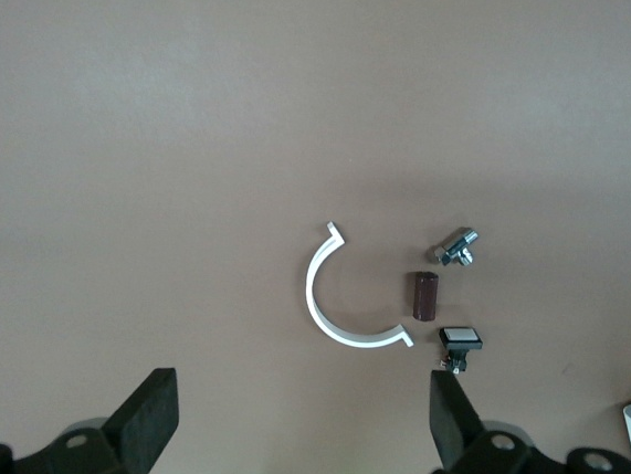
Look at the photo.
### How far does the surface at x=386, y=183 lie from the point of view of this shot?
approx. 54.5cm

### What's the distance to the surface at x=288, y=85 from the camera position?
approx. 51.4cm

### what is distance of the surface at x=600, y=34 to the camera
approx. 50.4cm

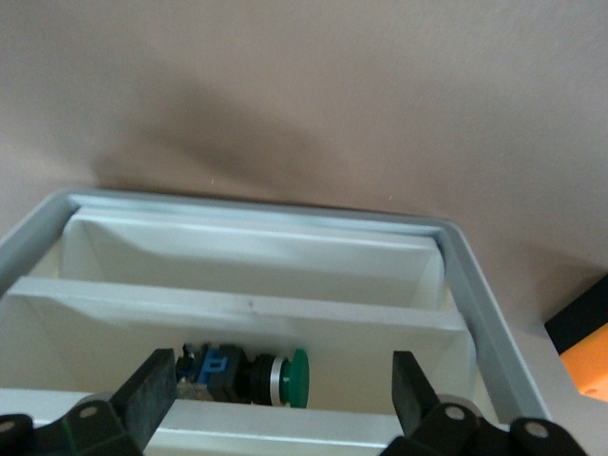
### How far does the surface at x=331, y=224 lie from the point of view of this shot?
approx. 25.9cm

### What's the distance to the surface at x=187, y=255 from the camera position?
approx. 26.9cm

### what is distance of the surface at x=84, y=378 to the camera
approx. 24.1cm

